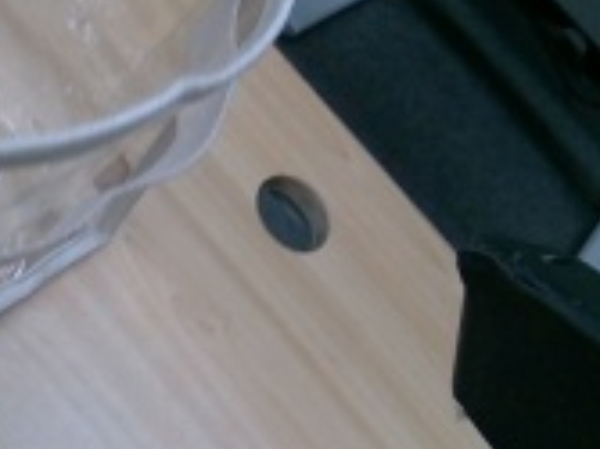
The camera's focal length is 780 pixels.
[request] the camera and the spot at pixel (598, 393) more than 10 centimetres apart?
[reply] nope
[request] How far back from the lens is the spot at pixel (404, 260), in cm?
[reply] 49.4 centimetres
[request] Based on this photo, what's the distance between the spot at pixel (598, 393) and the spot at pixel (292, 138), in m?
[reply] 0.416 metres
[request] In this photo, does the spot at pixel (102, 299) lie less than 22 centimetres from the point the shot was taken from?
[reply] nope
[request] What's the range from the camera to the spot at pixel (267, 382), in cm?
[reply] 39.8 centimetres
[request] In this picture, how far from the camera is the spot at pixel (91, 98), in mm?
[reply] 411 millimetres
